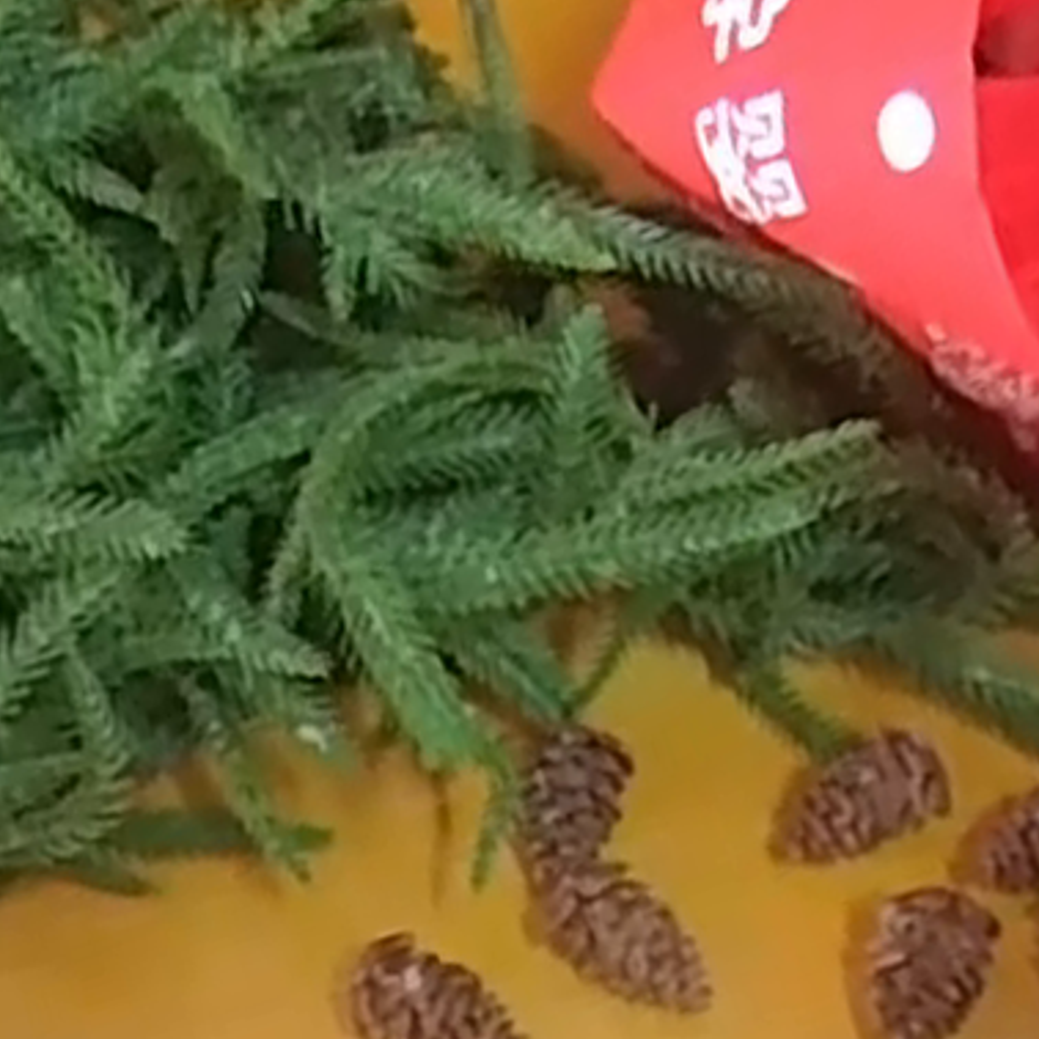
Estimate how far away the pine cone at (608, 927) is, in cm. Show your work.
Edges: (543, 867), (702, 1011)
Physical size ≈ 4.4 cm
Size in the image = √((702 - 543)² + (1011 - 867)²) = 215 px
Focal length ≈ 1970 px
Distance = focal length · physical size / size in the image = 1970 · 4.4 / 215 = 40.3 cm
